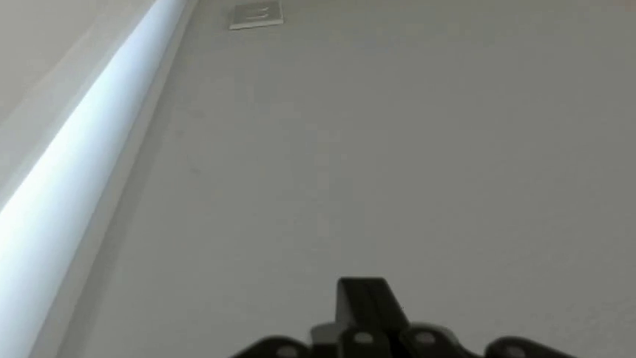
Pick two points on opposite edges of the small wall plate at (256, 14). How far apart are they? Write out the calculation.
Actual span ≈ 7.3 cm
Opposite edges: (229, 18), (281, 12)
Apparent span = √((281 − 229)² + (18 − 12)²) = 52 px
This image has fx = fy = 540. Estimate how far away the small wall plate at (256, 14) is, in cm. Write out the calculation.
Distance from the camera = focal length × actual span ÷ apparent span = 540 × 7.3 ÷ 52 = 75.8 cm
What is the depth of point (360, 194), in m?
0.361
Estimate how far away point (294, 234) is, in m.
0.336
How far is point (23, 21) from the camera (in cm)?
41.8
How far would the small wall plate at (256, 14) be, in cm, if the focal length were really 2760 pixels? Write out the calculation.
Distance from the camera = focal length × actual span ÷ apparent span = 2760 × 7.3 ÷ 52 = 387.5 cm
